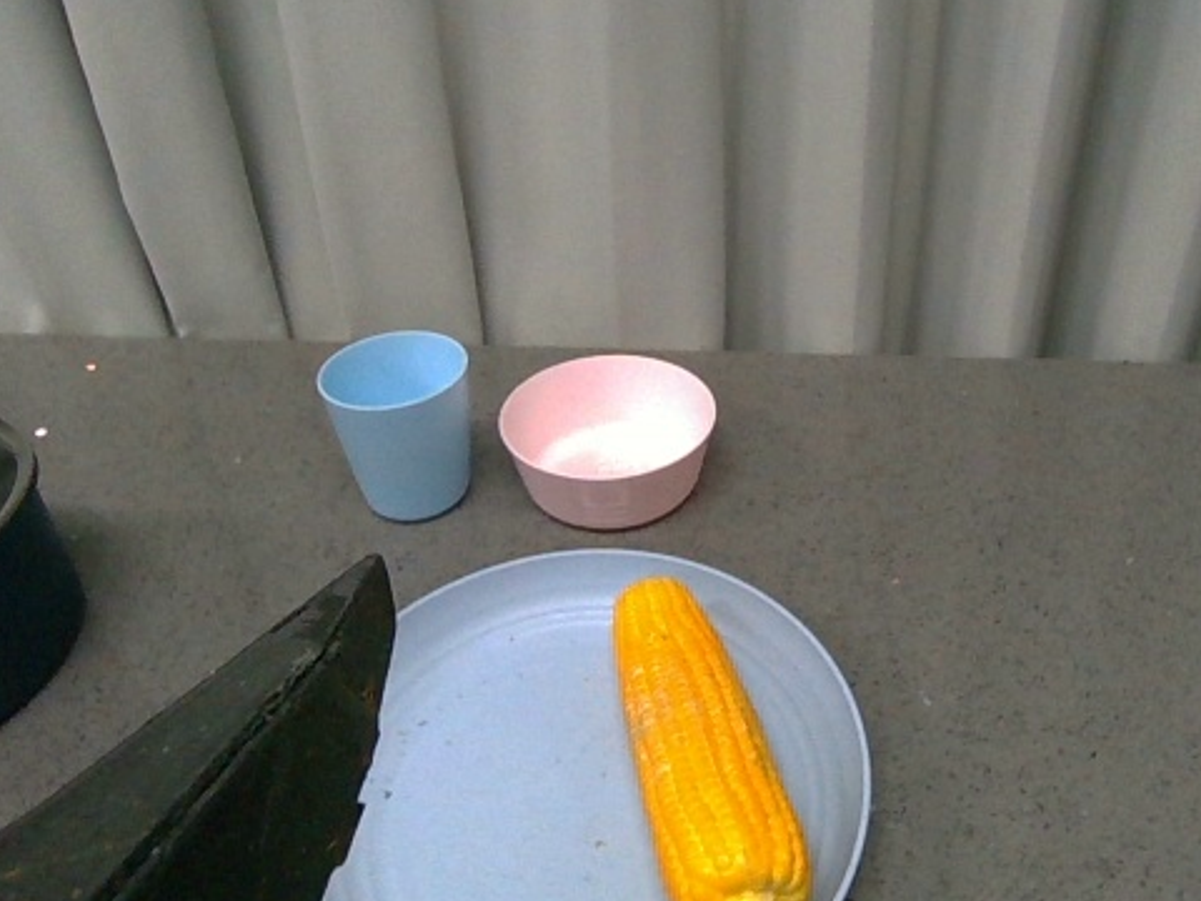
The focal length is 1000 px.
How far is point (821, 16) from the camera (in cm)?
59.0
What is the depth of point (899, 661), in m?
0.454
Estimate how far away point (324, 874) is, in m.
0.086
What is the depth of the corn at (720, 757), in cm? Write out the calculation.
Actual size ≈ 4.8 cm
Opposite edges: (639, 778), (768, 746)
Apparent size = √((768 - 639)² + (778 - 746)²) = 133 px
Distance from the camera = focal length · actual size / apparent size = 1000 · 4.8 / 133 = 36.1 cm
